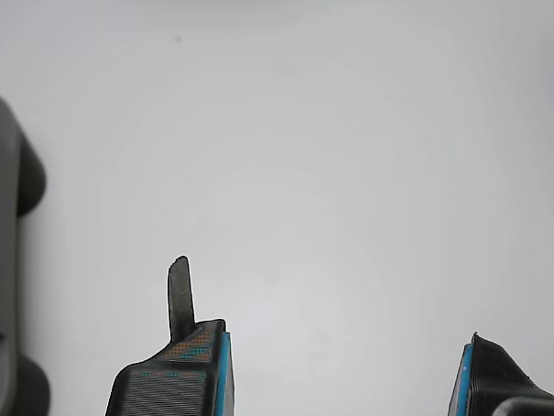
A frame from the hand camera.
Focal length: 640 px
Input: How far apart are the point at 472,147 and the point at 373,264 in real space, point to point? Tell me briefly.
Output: Going straight from the point at 472,147 to the point at 373,264 covers 9.0 cm.
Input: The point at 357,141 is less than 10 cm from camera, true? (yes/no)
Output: no
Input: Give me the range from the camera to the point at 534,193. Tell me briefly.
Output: The distance between the lens and the point at 534,193 is 31.6 cm.
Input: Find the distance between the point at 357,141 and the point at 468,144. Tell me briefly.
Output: The real-world distance between the point at 357,141 and the point at 468,144 is approximately 6.2 cm.
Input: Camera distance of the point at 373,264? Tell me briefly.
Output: Along the camera's viewing axis, the point at 373,264 is 30.0 cm out.
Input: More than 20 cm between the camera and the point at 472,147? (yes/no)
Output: yes
